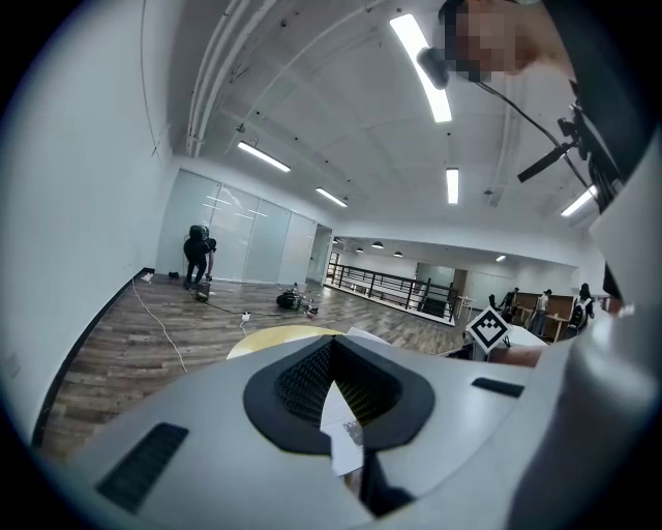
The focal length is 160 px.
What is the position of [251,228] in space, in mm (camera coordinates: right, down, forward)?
(-2131, -899, 3921)

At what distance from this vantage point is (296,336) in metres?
0.605

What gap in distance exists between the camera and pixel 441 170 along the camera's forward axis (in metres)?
2.920

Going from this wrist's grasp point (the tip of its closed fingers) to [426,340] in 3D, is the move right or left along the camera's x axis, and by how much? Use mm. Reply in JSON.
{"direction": "right", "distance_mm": 1737}

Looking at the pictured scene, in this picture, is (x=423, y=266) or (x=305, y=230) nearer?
(x=305, y=230)

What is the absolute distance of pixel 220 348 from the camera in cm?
122.8

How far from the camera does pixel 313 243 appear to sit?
627.3cm

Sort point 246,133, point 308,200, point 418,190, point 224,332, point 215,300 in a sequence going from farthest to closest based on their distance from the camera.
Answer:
point 308,200 → point 418,190 → point 246,133 → point 215,300 → point 224,332

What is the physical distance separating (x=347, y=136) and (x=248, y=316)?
3917mm

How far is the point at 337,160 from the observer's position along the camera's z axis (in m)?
3.829

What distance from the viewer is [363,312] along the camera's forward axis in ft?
11.915

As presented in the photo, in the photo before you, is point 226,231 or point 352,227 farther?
point 352,227

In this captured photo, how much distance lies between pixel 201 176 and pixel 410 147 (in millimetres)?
4681

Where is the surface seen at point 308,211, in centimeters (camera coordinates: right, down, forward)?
(-76.1, -171.4, 521.1)

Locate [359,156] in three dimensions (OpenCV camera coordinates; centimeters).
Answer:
(71.4, -262.7, 347.2)

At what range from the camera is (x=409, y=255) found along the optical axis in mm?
5835

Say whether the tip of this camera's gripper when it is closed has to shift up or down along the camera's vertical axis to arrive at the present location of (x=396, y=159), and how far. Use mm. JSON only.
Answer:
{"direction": "up", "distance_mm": 2470}

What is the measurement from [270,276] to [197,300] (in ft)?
8.427

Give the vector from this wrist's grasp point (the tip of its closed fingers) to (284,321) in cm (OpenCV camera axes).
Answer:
(-71.0, 86.3, 214.6)

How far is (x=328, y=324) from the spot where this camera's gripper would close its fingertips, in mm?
2602

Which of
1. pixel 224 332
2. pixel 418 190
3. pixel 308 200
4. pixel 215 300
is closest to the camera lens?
pixel 224 332

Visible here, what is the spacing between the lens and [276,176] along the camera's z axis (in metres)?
4.093

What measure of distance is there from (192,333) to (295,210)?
4.311 metres

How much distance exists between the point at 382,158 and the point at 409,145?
786mm

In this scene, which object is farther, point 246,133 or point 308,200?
point 308,200

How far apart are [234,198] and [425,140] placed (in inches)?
176.31

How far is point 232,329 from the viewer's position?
1617 millimetres
